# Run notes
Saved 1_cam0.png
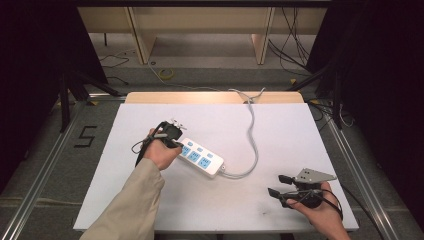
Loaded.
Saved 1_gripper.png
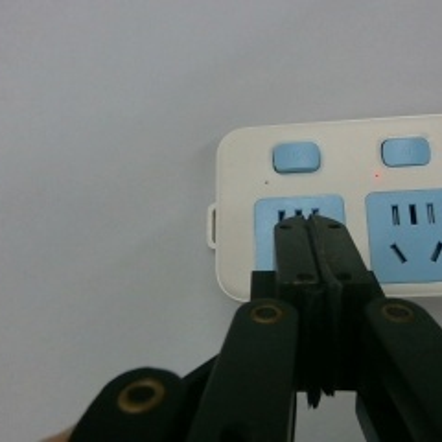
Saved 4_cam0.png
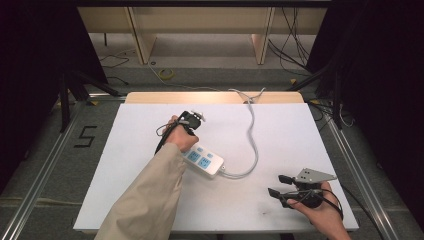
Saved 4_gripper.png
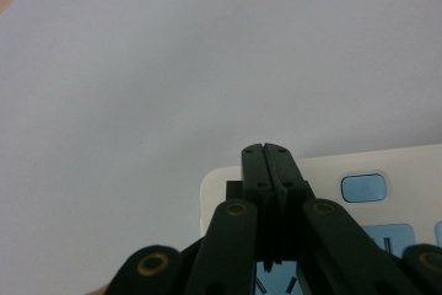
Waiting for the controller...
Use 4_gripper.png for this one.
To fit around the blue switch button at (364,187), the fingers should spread 1.2 cm.
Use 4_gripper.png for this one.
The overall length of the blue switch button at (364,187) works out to 1.8 cm.
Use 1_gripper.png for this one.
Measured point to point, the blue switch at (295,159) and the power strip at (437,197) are 5.5 cm apart.
